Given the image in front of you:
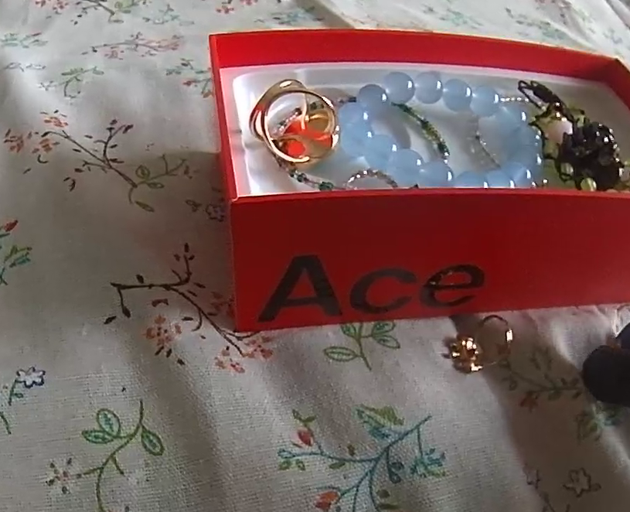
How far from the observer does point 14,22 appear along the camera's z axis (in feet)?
1.098

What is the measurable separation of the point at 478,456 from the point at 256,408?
6.8 centimetres

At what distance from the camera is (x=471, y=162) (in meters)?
0.192

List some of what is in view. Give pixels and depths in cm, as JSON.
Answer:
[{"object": "red box", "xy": [459, 267], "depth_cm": 17.2}]

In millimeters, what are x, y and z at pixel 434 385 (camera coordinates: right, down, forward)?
(38, 39, 173)

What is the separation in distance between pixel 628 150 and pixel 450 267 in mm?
108

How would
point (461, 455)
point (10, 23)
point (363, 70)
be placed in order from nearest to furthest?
point (461, 455)
point (363, 70)
point (10, 23)

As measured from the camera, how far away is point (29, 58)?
0.927ft

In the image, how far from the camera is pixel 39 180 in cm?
20.3

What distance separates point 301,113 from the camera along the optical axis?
18.5 centimetres

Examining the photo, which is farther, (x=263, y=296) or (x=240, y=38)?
(x=240, y=38)

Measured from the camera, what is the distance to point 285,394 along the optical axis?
0.163 meters

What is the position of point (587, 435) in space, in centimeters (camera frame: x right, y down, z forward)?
(9.0, 5.3, 16.3)

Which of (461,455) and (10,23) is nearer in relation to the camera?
(461,455)

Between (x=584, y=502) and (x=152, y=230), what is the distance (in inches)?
6.74

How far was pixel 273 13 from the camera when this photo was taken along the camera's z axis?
1.166ft

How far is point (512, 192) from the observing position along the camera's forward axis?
15.1 centimetres

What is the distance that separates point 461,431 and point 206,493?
7.9cm
